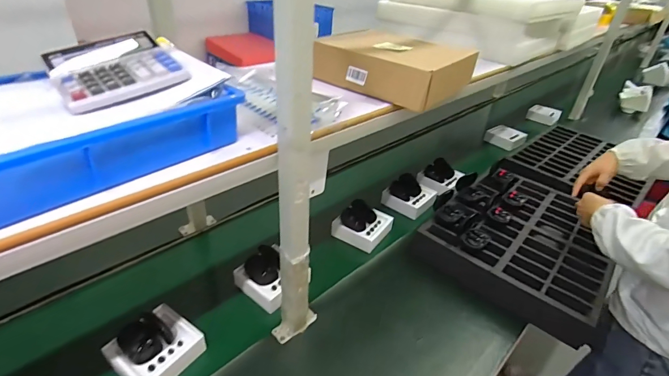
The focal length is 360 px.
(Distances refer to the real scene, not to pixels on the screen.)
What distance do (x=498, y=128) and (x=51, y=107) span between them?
5.799ft

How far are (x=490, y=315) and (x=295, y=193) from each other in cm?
56.5

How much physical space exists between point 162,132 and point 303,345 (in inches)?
21.70

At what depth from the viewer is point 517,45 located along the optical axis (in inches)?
42.23

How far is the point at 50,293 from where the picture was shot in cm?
88.2

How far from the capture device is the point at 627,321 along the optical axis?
2.833 feet

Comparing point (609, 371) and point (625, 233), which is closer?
point (625, 233)

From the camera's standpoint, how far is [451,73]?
2.563 feet

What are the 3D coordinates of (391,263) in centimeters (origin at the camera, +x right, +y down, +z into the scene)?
(14.8, 19.7, 95.1)

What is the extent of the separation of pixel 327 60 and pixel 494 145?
114.4 cm

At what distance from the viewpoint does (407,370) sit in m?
0.786

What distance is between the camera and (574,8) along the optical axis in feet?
3.706

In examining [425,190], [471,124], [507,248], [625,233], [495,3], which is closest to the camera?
[625,233]

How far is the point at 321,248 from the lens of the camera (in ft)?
3.561

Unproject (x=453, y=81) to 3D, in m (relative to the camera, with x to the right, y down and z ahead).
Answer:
(0.268, -0.239, 0.819)

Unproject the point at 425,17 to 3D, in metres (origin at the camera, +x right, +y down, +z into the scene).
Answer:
(0.303, -0.569, 1.216)

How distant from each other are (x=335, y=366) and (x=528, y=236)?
0.628 m

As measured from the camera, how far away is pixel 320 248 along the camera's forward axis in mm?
1086

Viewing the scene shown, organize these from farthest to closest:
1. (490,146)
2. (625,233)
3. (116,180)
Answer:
(490,146) > (625,233) > (116,180)

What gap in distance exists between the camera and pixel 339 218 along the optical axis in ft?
3.551

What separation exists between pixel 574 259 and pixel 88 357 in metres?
1.213

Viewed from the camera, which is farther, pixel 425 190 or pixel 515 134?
pixel 515 134

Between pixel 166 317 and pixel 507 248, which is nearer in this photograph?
pixel 166 317
